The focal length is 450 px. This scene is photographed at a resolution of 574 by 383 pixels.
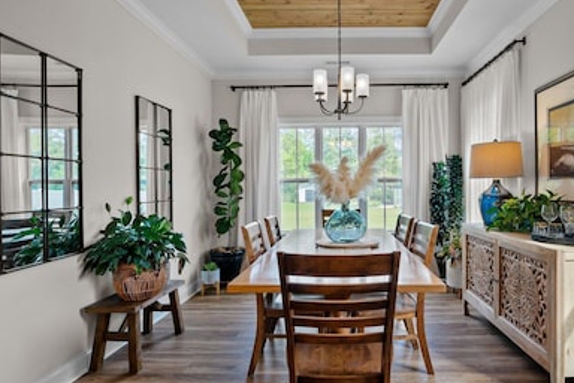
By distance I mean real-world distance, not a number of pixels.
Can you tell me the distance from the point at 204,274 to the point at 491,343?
3144 mm

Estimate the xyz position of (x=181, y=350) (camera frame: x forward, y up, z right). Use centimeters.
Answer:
(338, -114, -74)

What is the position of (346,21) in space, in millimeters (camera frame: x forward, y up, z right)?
(4605, 1749, 625)

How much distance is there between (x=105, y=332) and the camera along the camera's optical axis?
306 centimetres

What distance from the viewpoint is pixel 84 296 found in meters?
3.12

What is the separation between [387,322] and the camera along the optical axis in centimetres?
164

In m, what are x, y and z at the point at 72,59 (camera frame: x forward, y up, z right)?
(2.97, 0.82, -1.30)

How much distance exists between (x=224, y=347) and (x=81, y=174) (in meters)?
1.55

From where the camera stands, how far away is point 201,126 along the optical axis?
541 cm

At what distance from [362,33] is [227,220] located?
2605 mm

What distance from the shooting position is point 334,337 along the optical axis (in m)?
1.67

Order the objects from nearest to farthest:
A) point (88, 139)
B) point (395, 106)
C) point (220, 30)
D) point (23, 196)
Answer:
1. point (23, 196)
2. point (88, 139)
3. point (220, 30)
4. point (395, 106)

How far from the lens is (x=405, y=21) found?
4.57m

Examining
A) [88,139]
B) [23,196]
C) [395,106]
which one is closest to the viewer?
[23,196]

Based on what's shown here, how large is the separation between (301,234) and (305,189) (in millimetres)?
1883

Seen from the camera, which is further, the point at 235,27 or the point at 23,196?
the point at 235,27

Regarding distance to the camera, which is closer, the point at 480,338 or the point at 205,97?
the point at 480,338

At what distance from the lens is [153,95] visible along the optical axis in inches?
163

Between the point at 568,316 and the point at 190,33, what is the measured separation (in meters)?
3.83

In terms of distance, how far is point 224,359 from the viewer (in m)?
3.17

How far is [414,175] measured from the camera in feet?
17.6

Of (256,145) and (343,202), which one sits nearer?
(343,202)

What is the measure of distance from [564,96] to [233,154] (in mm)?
3544
